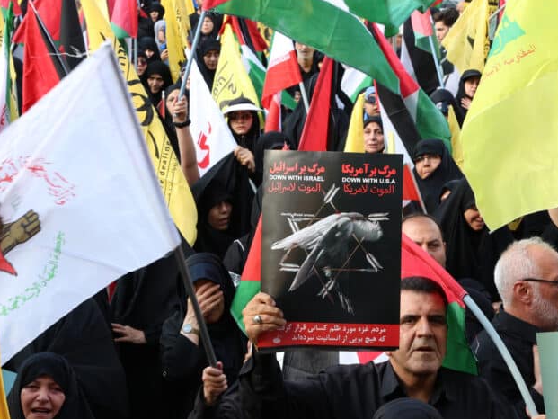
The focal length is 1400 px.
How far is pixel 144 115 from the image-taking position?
7116mm

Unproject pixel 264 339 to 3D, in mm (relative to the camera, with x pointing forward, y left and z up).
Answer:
(3954, 41, -366)

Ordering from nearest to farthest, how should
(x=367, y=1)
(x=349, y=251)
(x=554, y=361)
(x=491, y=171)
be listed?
1. (x=554, y=361)
2. (x=349, y=251)
3. (x=491, y=171)
4. (x=367, y=1)

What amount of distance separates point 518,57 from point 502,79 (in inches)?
4.3

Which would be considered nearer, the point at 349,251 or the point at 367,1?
the point at 349,251

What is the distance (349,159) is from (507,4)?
158 centimetres

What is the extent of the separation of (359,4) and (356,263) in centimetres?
216

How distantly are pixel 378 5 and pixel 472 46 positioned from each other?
5.45 meters

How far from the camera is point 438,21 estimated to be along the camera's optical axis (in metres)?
12.3

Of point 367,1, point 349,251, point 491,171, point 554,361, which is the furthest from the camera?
point 367,1

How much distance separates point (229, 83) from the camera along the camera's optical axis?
920 cm

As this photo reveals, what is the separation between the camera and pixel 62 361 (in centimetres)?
467

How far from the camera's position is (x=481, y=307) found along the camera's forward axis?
16.1ft

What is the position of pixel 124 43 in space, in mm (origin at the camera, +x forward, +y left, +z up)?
(11431, 1243, 1335)

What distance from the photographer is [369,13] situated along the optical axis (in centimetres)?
590

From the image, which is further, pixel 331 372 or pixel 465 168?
pixel 465 168

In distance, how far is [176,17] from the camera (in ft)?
38.5

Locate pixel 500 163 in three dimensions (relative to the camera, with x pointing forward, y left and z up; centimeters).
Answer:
(499, -79, 17)

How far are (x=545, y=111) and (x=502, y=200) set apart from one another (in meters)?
0.37

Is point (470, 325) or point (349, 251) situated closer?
point (349, 251)

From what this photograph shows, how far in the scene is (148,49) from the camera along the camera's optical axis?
13597 mm

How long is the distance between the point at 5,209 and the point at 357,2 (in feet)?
7.65

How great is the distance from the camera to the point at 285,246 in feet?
13.1
